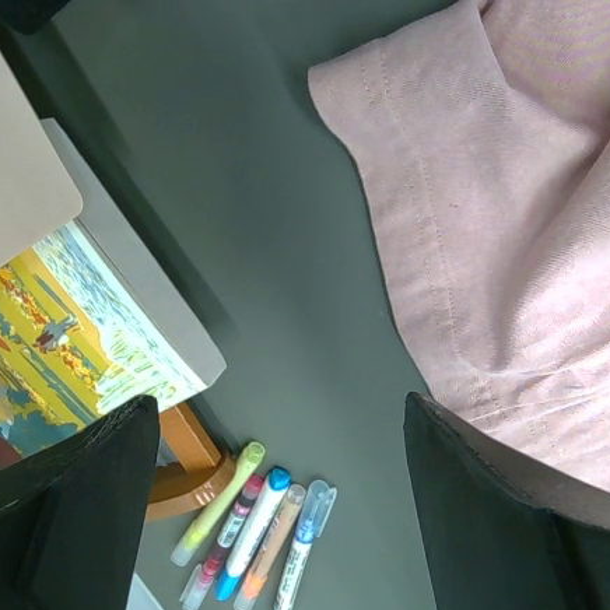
* **hand lateral shift for the pink cloth at (530, 140) (mm; use signs: + is left):** -81
